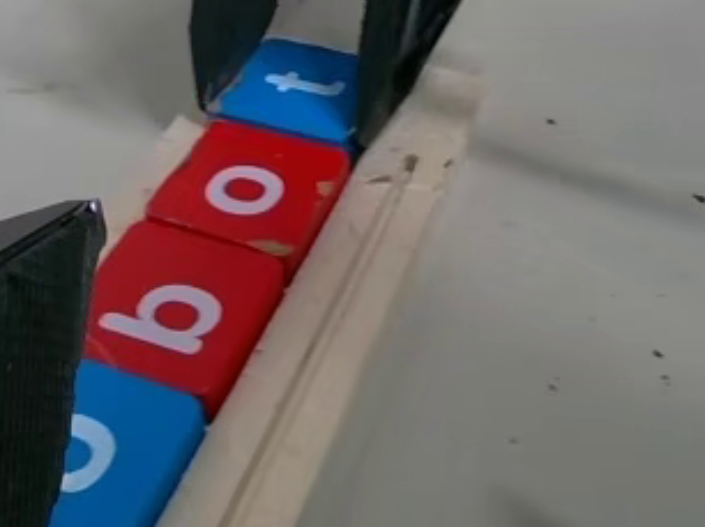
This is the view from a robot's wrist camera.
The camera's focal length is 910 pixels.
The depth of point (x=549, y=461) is 14.3 centimetres.
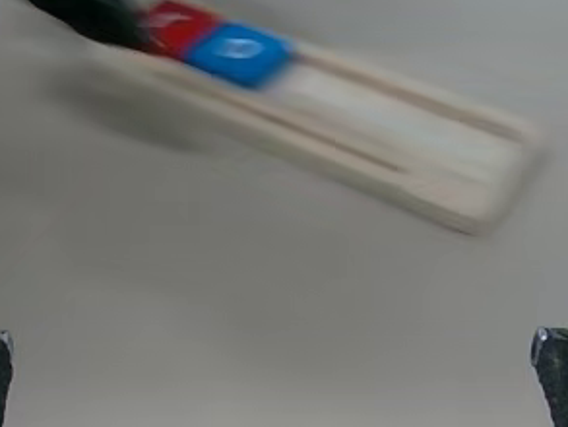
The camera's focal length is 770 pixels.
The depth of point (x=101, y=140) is 26.9 centimetres.
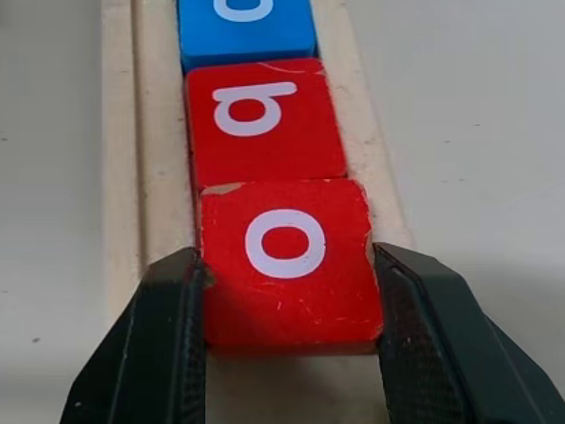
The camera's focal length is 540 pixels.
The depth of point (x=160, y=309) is 7.4 centimetres.
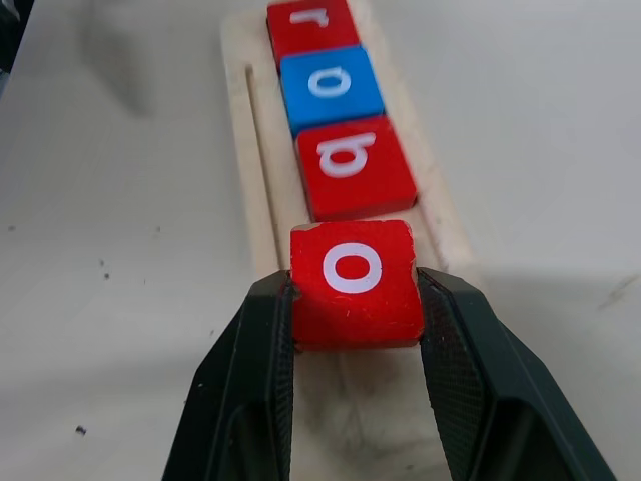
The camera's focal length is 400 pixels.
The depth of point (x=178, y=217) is 12.4 centimetres.
